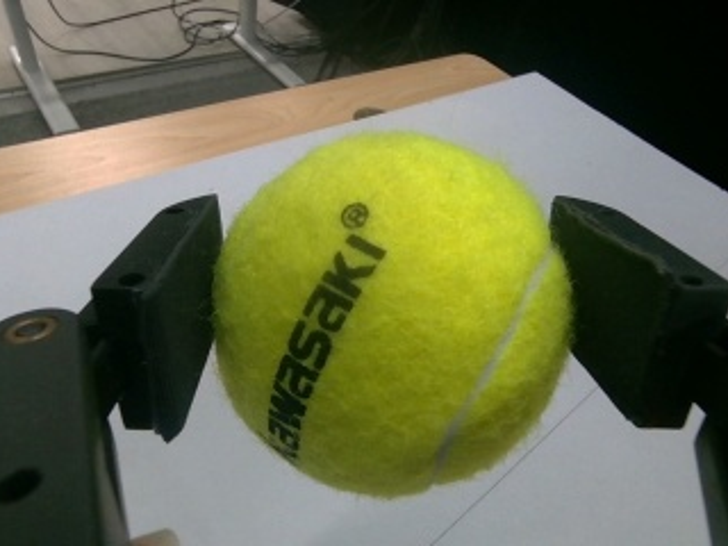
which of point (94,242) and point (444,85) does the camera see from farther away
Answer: point (444,85)
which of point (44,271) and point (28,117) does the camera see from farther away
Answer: point (28,117)
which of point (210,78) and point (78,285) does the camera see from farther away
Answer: point (210,78)
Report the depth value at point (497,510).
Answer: 24.5 centimetres
